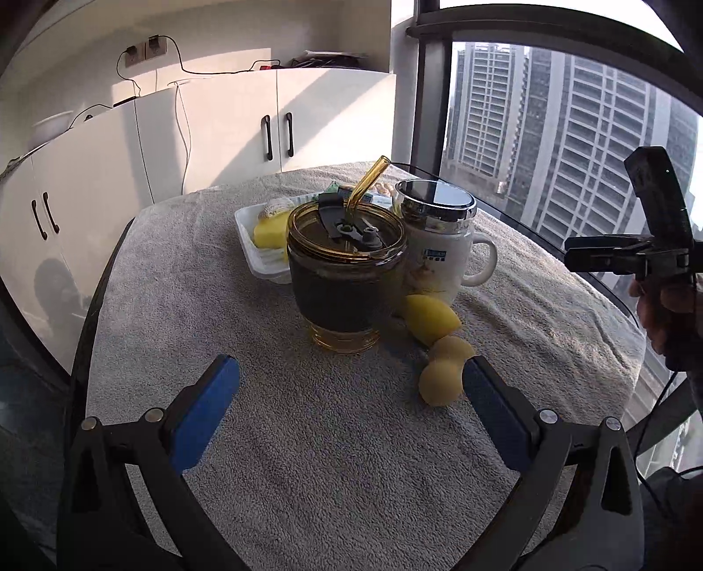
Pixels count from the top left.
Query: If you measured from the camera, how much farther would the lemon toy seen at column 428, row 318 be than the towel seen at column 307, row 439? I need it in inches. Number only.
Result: 1.8
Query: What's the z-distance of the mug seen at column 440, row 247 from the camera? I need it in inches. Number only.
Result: 8.3
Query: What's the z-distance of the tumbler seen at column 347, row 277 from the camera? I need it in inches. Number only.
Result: 6.6
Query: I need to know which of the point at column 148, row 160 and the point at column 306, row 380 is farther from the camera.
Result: point at column 148, row 160
